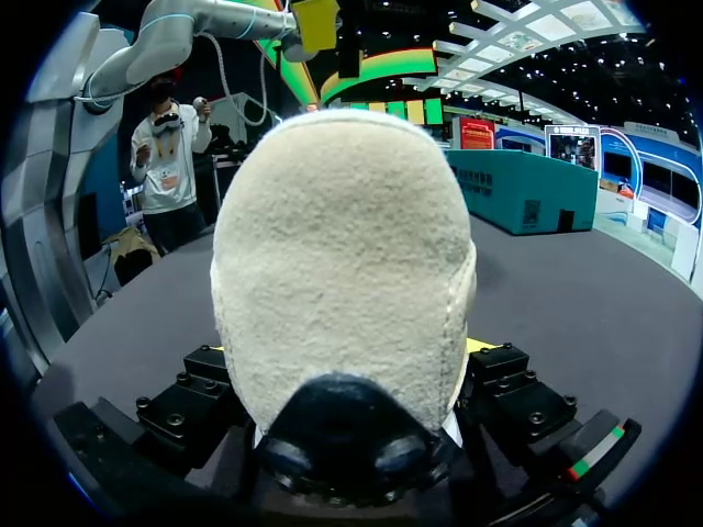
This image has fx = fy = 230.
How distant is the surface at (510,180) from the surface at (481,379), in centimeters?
I'd say 36.5 centimeters.

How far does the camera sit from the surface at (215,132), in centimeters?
The camera is 168.0 centimeters from the surface at (215,132).

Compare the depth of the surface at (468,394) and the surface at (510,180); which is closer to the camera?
The surface at (468,394) is closer.

